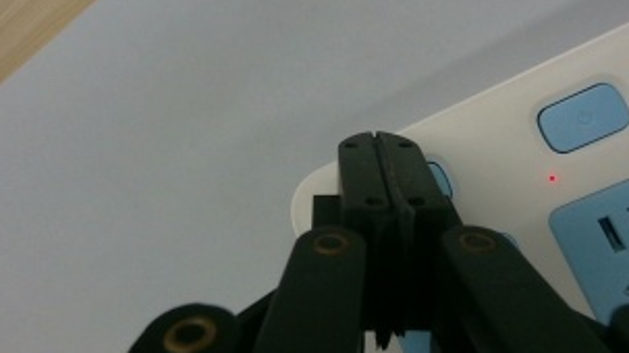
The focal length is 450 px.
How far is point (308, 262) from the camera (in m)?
0.07
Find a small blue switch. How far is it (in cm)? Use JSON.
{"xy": [582, 119], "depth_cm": 10.0}
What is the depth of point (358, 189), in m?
0.08
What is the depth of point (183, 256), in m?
0.16
